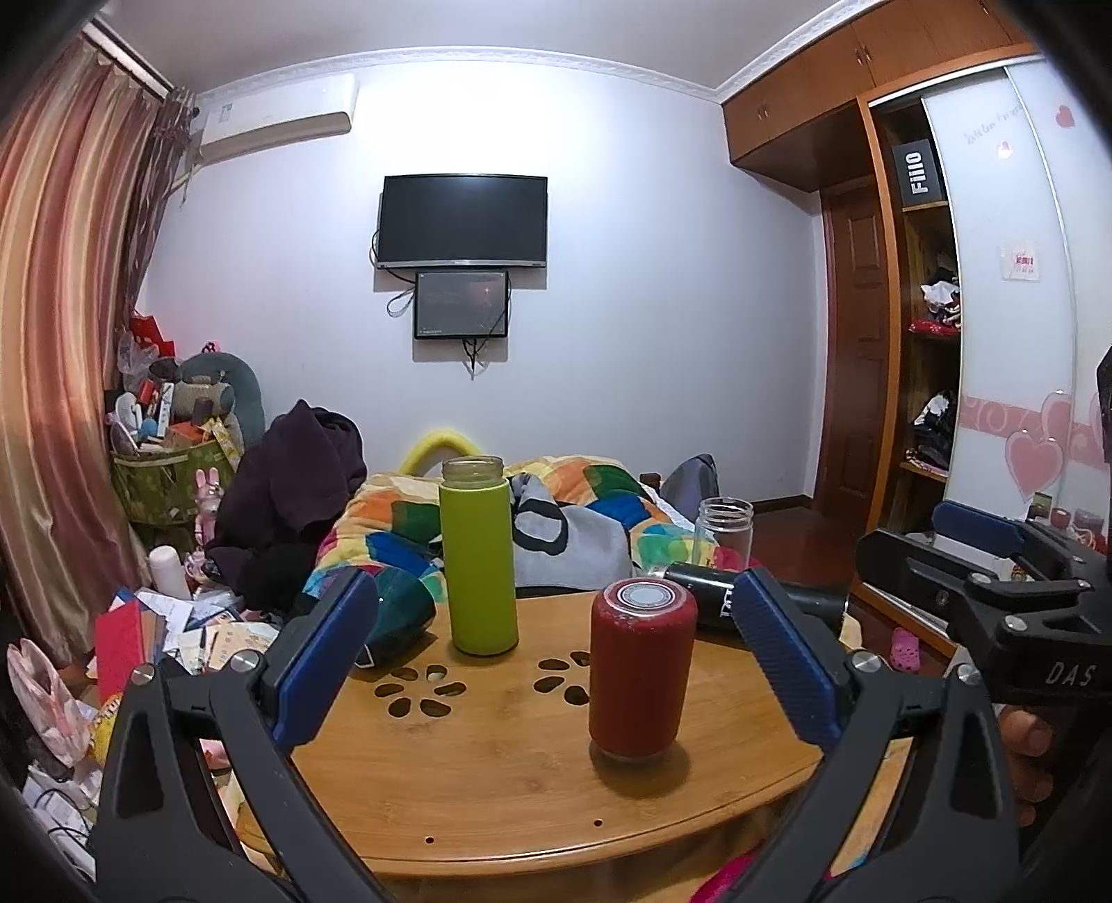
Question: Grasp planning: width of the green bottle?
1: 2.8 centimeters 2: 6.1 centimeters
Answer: 2: 6.1 centimeters

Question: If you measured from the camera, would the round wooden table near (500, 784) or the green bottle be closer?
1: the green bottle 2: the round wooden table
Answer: 2: the round wooden table

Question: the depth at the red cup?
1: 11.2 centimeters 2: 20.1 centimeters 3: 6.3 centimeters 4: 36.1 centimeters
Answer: 2: 20.1 centimeters

